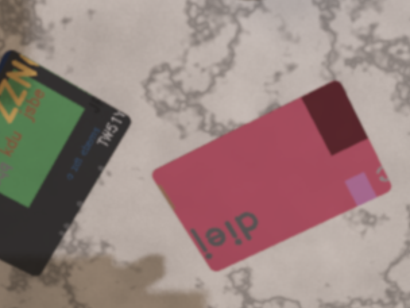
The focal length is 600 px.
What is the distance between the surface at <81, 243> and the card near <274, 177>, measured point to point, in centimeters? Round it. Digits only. 9
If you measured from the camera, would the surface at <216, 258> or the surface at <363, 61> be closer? surface at <363, 61>
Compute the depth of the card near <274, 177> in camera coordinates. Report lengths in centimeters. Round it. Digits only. 24
